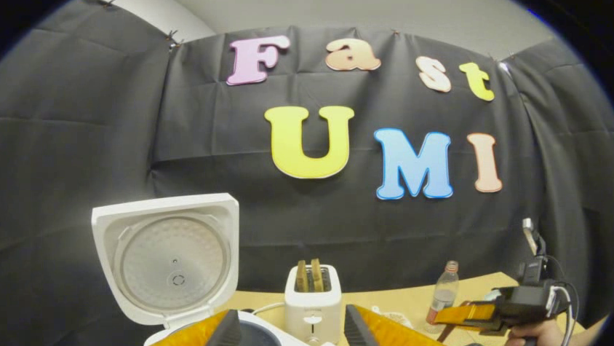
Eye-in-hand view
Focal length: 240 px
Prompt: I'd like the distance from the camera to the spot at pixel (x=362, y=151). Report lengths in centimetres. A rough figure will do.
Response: 92 cm from the camera.

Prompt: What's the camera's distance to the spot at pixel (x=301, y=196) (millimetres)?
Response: Around 910 mm.

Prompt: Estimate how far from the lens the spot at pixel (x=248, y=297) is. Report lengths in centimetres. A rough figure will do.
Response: It's about 75 cm away.

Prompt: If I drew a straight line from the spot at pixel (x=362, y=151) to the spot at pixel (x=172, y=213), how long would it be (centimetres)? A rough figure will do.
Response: About 77 cm.

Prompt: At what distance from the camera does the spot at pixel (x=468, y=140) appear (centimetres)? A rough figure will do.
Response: Estimated at 92 cm.

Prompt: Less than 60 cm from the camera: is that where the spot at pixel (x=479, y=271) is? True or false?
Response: false

